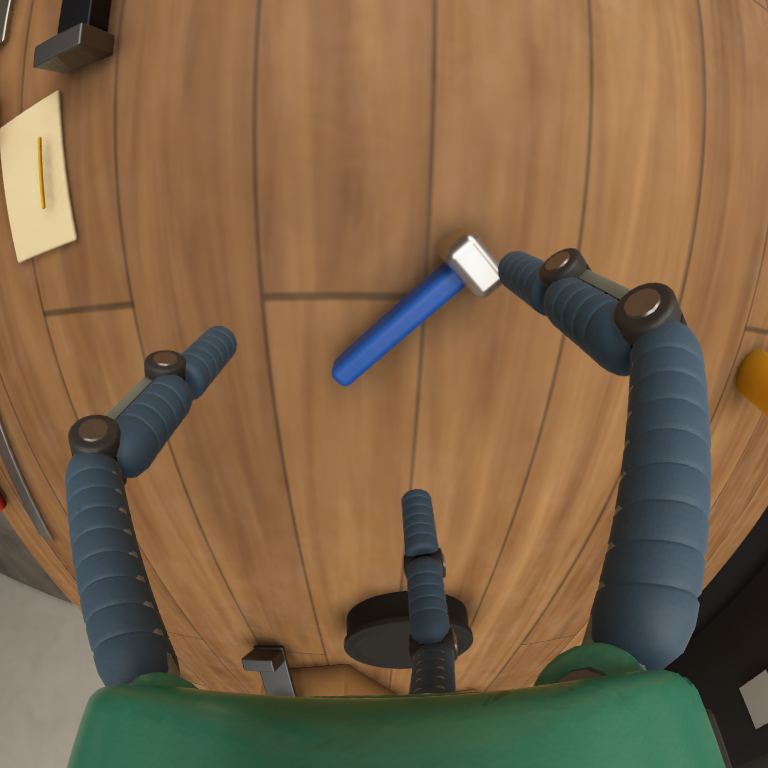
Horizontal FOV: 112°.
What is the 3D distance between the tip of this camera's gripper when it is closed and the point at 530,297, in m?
0.07

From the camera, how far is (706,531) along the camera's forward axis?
0.04m

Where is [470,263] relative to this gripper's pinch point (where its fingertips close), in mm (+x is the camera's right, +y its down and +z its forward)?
(55, -74, 67)

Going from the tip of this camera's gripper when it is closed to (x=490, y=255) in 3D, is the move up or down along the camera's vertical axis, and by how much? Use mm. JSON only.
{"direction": "up", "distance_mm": 81}

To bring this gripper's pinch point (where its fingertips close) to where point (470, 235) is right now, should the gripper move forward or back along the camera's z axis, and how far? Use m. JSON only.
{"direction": "forward", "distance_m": 0.061}

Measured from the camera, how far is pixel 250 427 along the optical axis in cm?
33.7

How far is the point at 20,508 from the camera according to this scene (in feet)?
1.37

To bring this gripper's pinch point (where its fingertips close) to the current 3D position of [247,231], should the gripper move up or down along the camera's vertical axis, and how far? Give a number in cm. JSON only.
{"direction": "up", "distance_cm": 10.9}

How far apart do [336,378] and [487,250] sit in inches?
5.44

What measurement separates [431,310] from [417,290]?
0.059ft

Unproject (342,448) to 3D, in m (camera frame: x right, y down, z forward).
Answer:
(-0.037, 0.058, 0.349)

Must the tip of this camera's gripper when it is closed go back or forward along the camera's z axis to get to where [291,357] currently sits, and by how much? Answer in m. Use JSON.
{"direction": "forward", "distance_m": 0.138}

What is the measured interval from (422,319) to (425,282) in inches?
1.04

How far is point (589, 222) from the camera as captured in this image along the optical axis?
253 millimetres

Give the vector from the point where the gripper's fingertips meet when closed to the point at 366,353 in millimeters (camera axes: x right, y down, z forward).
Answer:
(-12, -20, 107)

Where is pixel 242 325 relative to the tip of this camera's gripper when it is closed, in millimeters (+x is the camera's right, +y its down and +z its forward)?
(-110, -45, 123)

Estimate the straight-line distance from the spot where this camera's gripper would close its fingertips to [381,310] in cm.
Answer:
13.2

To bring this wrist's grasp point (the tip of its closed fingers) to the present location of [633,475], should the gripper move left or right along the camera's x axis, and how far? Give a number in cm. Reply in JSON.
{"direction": "right", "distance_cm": 3.7}

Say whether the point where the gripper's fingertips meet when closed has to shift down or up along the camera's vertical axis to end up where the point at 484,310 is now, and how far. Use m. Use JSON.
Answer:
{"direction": "up", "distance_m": 0.055}

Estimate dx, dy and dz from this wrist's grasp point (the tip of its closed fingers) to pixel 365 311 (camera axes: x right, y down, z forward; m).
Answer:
(-0.014, -0.053, 0.121)
